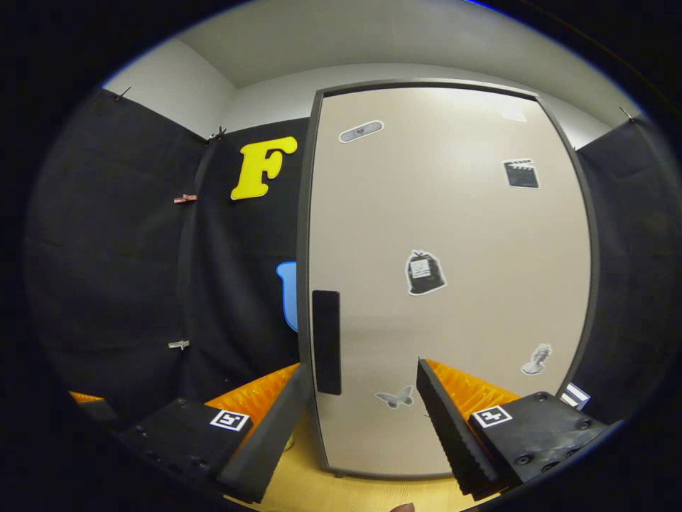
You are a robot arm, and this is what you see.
For this photo, is the point at (251, 166) or the point at (482, 219) closer to the camera?
[1] the point at (251, 166) [2] the point at (482, 219)
Answer: 2
How far would I have to move to get from the point at (236, 339) to the point at (315, 176) in a straight line?
[1] 111 cm [2] 77 cm
Answer: 2
If I'm looking through this camera, how far away is the point at (499, 384)?
[1] 18 cm [2] 9 cm
Answer: 1
how about the point at (236, 339), is it farther than 140 cm from the camera
[1] No [2] Yes
Answer: 1
Need depth of the point at (315, 176) from the camera.
[1] 43 cm [2] 26 cm
Answer: 2
How far into the scene is the point at (325, 123), counting from the camera?
[1] 186 cm [2] 98 cm [3] 51 cm [4] 27 cm
Answer: 4
So how far away from us is the point at (310, 175) in this picture?
[1] 116 cm [2] 26 cm [3] 55 cm
Answer: 2
need distance the point at (310, 175) to the point at (482, 219)
[1] 10 cm [2] 21 cm [3] 5 cm
Answer: 2
